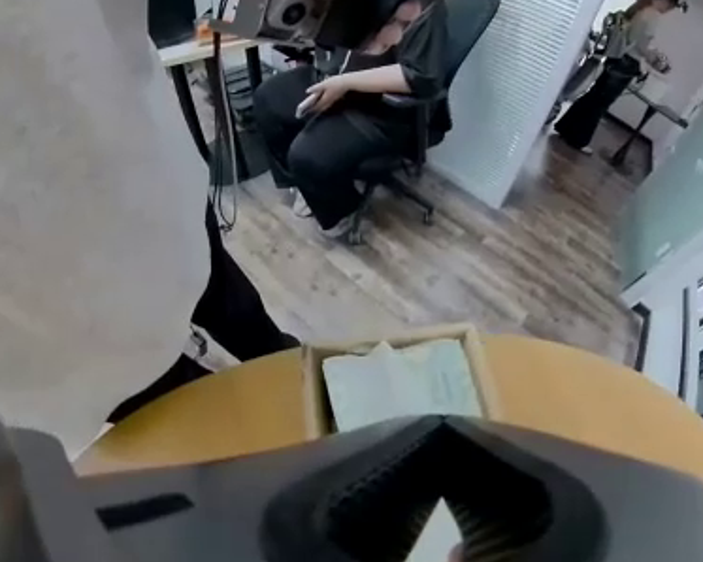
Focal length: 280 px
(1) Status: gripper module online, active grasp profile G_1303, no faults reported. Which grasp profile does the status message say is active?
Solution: G_1303
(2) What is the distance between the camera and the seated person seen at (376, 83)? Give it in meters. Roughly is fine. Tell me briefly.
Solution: The depth is 0.8 m.
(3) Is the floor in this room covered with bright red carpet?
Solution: No, the floor has a greyish-brown wood-plank look.
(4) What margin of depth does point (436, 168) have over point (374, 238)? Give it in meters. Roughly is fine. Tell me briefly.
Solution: Close to 0.2 m.
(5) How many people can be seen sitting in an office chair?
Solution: One person is sitting in an office chair.
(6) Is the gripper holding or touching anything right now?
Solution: It seems to have a pale, pointed piece of something at its opening, though it's hard to tell what it is or whether it's firmly held.
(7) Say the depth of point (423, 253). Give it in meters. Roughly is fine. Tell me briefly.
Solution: The camera is 1.3 m from point (423, 253).
